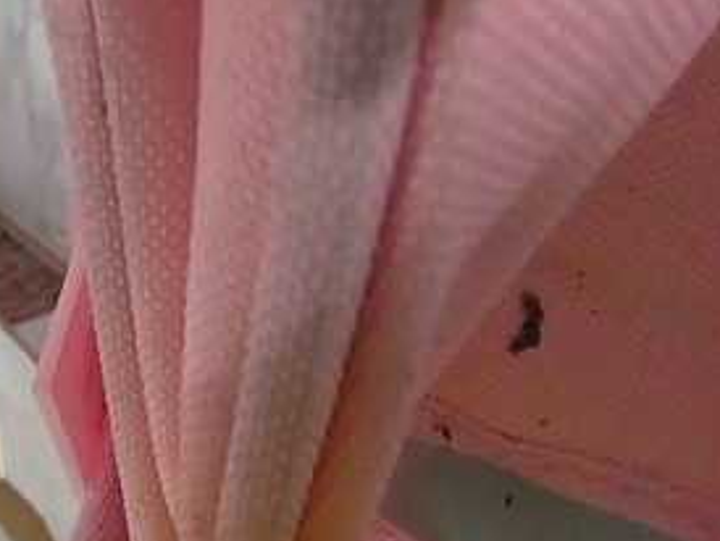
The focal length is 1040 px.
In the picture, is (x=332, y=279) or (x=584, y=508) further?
(x=584, y=508)

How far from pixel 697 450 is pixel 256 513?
3.20 inches

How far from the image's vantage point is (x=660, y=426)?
0.131m

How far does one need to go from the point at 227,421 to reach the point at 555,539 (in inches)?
3.27

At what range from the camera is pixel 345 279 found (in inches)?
2.34

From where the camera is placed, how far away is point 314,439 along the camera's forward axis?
0.208ft

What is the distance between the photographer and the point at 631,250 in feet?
0.403

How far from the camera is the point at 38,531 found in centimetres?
69.2

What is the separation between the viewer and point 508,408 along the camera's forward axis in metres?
0.133

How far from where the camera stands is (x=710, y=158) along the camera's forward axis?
0.386 ft

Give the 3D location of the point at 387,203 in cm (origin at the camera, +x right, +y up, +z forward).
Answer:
(0.1, 0.4, 5.9)

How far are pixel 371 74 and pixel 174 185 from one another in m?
0.020

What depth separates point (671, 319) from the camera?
126 millimetres

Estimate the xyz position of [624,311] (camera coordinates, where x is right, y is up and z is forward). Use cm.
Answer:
(3.1, -0.5, 12.6)

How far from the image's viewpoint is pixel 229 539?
66 millimetres

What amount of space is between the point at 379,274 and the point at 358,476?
0.55 inches

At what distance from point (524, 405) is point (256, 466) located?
0.074 m

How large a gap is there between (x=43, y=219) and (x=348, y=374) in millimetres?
547

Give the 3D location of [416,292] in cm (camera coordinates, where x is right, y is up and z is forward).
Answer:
(0.3, -0.1, 6.2)

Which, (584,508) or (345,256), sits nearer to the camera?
(345,256)

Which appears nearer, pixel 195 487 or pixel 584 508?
pixel 195 487
